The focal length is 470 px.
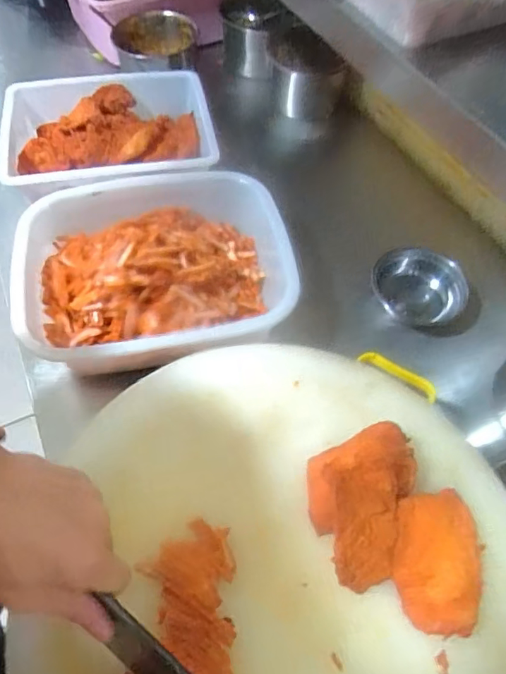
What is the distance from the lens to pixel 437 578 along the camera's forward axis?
14.49 inches

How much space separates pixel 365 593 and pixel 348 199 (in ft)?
2.817

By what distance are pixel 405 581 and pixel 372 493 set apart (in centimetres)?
7.0

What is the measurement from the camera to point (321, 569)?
0.381 m

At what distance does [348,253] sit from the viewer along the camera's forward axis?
1.122 meters

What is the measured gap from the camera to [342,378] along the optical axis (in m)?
0.469

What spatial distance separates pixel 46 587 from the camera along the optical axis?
261mm

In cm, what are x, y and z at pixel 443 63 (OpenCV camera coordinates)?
(17.2, -24.8, 42.9)

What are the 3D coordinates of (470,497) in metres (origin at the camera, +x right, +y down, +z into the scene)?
(0.188, 0.139, 0.416)

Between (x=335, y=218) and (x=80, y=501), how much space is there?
940 millimetres

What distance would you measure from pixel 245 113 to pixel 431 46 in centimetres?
66.2

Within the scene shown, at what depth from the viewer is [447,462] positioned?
43.2cm

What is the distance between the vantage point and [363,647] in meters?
0.357

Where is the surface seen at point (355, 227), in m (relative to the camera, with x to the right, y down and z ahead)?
(0.235, -0.254, 1.089)

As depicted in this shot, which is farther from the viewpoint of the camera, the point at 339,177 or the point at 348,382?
the point at 339,177

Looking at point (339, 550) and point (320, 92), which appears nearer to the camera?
point (339, 550)

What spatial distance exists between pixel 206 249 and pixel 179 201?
12.1cm

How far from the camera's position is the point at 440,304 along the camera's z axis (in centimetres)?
66.4

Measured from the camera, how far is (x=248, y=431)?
0.437 m

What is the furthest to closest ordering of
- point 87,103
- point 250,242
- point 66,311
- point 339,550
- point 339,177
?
point 339,177, point 87,103, point 250,242, point 66,311, point 339,550

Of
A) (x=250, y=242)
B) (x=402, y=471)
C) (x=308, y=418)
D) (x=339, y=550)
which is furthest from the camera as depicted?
(x=250, y=242)
